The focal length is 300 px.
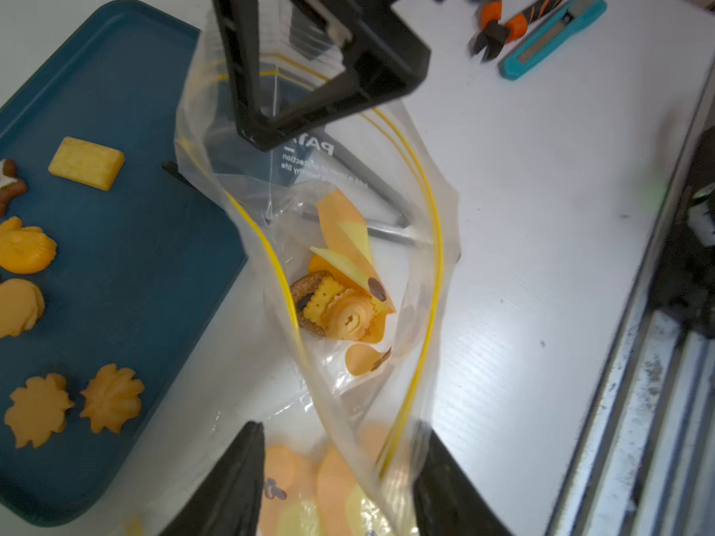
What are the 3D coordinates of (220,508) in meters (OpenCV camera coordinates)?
(-0.029, 0.047, 0.061)

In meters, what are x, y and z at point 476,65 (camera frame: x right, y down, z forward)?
(0.121, -0.195, 0.316)

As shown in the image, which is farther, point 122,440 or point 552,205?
point 552,205

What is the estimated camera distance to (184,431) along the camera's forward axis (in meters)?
0.213

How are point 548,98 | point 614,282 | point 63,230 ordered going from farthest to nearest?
1. point 548,98
2. point 614,282
3. point 63,230

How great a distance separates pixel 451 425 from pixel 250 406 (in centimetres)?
15.2

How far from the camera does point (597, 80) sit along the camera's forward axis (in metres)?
0.323

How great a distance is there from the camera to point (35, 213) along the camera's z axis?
23.5cm

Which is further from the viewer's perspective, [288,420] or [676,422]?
[676,422]

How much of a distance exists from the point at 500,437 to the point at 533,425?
0.092 ft

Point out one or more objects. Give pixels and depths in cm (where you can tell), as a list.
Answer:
- clear resealable bag (416, 194)
- dark blue tray (119, 93): 27.0 cm

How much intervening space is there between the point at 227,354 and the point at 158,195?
143 millimetres

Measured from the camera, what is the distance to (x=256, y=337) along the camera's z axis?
0.233m

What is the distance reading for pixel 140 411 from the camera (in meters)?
0.211

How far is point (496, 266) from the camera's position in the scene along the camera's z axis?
0.265 meters

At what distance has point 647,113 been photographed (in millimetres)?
317

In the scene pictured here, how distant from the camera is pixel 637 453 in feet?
0.784

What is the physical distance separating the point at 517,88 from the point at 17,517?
53.0 centimetres
